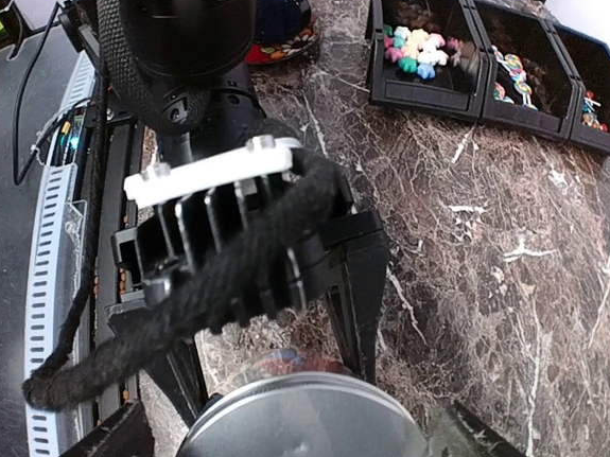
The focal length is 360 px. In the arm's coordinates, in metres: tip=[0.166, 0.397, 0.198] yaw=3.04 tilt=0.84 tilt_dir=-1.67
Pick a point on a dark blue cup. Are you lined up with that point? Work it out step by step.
Dark blue cup: pixel (283, 7)
Going straight down, the gripper lands at: (290, 423)
Offset right in the picture ≈ -0.006 m
Offset up in the picture ≈ 0.384 m
Picture right, in the arm's axes = (cos(yaw), sin(yaw)) = (cos(3.04), sin(3.04)) = (-0.995, 0.101)
Picture up, in the arm's axes = (-sin(yaw), cos(yaw)) = (-0.101, -0.995)
Move = offset right × picture right + offset up × picture up = -0.006 × (-0.995, 0.101) + 0.384 × (-0.101, -0.995) = (-0.033, -0.383) m
New position = tip + move = (0.166, 0.397) + (-0.033, -0.383) = (0.133, 0.014) m
Length of the move = √((-0.033)² + (-0.383)²) = 0.384 m
Lined up (within 0.02 m)? 0.384 ≥ 0.02, so no
